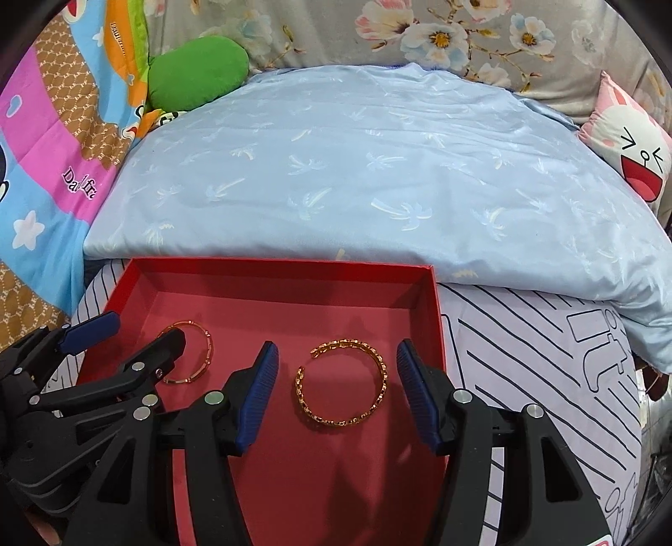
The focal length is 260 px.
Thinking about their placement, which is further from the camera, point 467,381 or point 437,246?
point 437,246

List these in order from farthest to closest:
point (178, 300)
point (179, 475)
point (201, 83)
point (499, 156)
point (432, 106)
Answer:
1. point (201, 83)
2. point (432, 106)
3. point (499, 156)
4. point (178, 300)
5. point (179, 475)

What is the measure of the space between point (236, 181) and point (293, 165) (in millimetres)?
64

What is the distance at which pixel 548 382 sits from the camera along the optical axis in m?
0.138

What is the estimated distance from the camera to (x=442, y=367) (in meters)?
0.112

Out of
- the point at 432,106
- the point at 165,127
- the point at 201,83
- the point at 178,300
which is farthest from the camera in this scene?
the point at 201,83

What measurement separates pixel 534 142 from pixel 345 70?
561 millimetres

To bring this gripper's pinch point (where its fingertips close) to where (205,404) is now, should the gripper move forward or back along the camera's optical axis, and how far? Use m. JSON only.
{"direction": "back", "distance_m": 0.062}

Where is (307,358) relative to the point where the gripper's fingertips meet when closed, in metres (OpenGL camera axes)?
(-0.021, -0.014, -0.040)

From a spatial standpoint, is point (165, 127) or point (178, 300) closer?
point (178, 300)

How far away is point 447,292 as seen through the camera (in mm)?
192

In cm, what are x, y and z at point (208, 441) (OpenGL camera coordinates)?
(-3.4, -4.2, -5.3)

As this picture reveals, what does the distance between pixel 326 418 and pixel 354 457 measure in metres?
0.031

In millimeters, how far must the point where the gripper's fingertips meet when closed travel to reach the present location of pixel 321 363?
43

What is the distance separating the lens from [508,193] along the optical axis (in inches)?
8.78

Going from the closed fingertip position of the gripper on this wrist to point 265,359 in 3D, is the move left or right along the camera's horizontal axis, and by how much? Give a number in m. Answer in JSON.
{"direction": "left", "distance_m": 0.030}

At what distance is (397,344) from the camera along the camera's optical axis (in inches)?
6.73

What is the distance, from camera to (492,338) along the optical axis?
0.545ft

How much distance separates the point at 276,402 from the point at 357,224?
0.465 feet

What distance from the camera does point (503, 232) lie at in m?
0.186

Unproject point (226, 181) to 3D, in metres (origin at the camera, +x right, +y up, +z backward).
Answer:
(-0.121, 0.110, -0.250)

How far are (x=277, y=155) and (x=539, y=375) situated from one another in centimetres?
33.8

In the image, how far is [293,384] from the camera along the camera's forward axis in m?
0.160

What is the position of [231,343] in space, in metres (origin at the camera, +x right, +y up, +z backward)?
(-0.078, -0.045, -0.178)

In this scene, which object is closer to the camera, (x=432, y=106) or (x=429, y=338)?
(x=429, y=338)

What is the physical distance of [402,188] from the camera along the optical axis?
224mm

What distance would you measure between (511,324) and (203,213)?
0.286 metres
